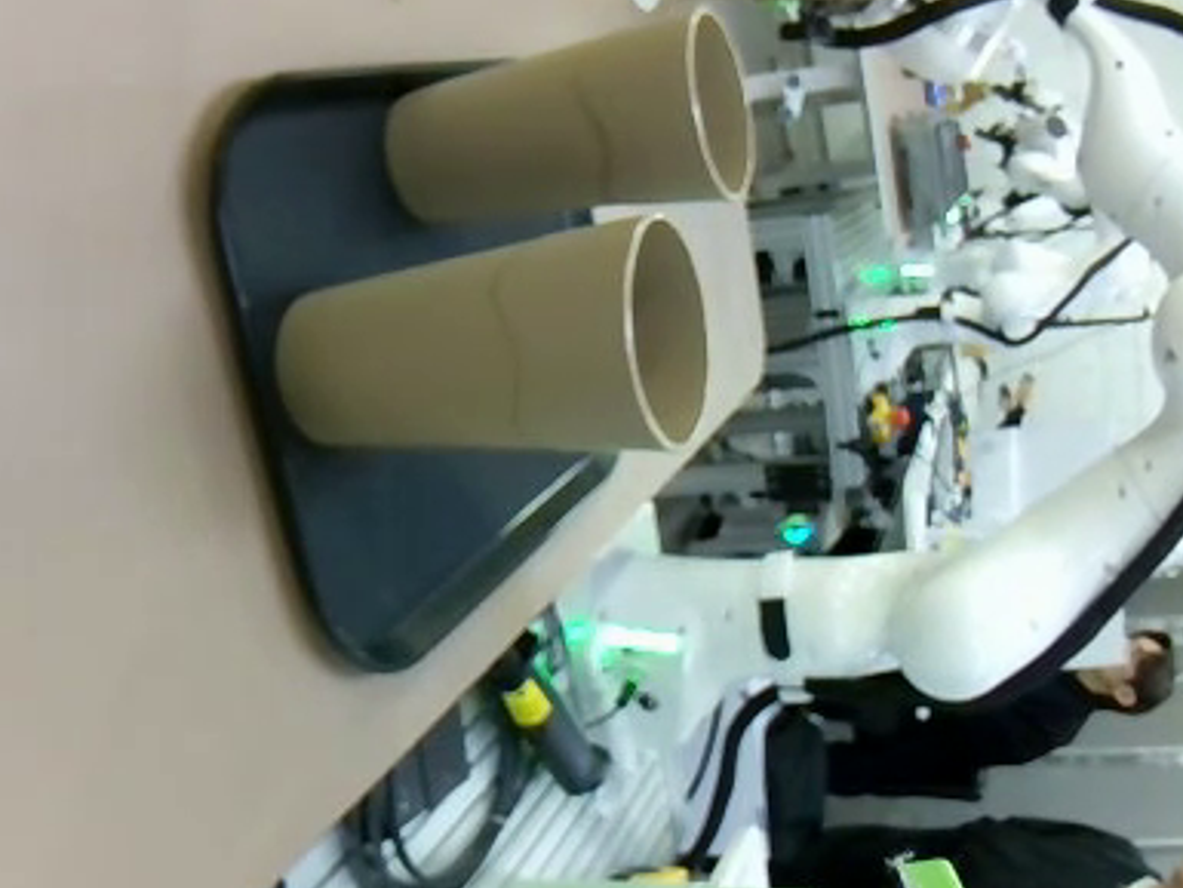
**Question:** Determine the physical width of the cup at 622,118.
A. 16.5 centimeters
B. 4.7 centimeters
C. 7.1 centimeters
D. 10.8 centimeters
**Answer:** C

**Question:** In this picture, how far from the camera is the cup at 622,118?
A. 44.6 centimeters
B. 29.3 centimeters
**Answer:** A

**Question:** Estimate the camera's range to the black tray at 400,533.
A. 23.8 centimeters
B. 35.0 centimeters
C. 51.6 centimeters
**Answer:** C

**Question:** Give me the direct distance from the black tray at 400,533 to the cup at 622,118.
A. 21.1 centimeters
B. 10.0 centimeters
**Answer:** A

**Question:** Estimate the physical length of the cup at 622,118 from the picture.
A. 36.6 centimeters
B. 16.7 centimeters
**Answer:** B

